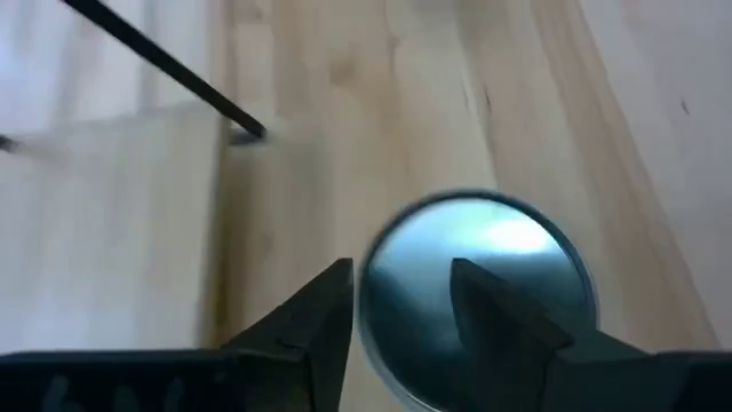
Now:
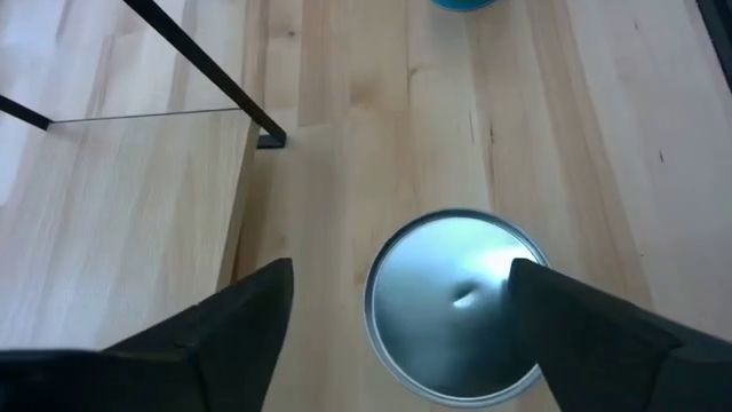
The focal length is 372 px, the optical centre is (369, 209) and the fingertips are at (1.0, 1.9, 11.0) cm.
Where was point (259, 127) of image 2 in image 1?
[231, 122]
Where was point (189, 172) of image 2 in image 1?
[161, 179]
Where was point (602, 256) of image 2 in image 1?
[625, 227]
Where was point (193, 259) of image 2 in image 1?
[173, 271]
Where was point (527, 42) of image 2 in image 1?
out of view
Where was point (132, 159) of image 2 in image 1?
[101, 171]
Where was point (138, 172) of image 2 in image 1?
[110, 184]
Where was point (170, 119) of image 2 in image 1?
[138, 123]
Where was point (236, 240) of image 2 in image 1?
[219, 247]
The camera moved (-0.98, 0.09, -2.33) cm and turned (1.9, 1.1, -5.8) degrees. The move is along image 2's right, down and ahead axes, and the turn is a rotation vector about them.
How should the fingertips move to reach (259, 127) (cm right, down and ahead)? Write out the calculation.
Same point in image 1: (231, 122)
Lens distortion: small
With the camera's turn undone = (231, 122) rotated by (-1.9, -1.1, 5.8) degrees = (233, 121)
Disparity in x = 233 - 259 = -26 px
Pixels from centre = 233 - 369 = -136 px
Depth = (focal length × move right - pixels from centre × move ahead) / disparity = (372 × (-0.98) - (-136) × (-2.33)) / (-26) = (-364.56 - 316.88) / (-26) = -681.44 / (-26) = 26.2 cm
Right of the camera = (x - centre x) × depth / focal length = (259 - 369) × 26.2 / 372 = -7.7 cm
Down from the camera = (y - centre y) × depth / focal length = (127 - 209) × 26.2 / 372 = -5.8 cm
Offset = (right, down, depth) - fingertips = (-7.7, -5.8, 26.2) - (1.0, 1.9, 11.0) = (-8.7, -7.7, 15.2) cm
Between the fingers? no
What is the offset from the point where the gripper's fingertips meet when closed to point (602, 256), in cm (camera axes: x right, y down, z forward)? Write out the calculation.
Same point in image 1: (625, 227)
Lens distortion: small
With the camera's turn undone = (625, 227) rotated by (-1.9, -1.1, 5.8) degrees = (612, 264)
Disparity in x = 612 - 602 = 10 px
Pixels from centre = 612 - 369 = 243 px
Depth = (focal length × move right - pixels from centre × move ahead) / disparity = (372 × (-0.98) - 243 × (-2.33)) / 10 = (-364.56 - (-566.19)) / 10 = 201.63 / 10 = 20.2 cm
Right of the camera = (x - centre x) × depth / focal length = (602 - 369) × 20.2 / 372 = 12.7 cm
Down from the camera = (y - centre y) × depth / focal length = (256 - 209) × 20.2 / 372 = 2.6 cm
Offset = (right, down, depth) - fingertips = (12.7, 2.6, 20.2) - (1.0, 1.9, 11.0) = (11.7, 0.7, 9.2) cm
Between the fingers? no
